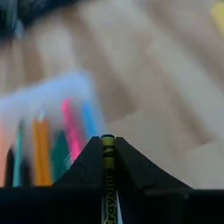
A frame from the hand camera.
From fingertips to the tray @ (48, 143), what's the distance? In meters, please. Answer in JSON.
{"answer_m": 0.133}
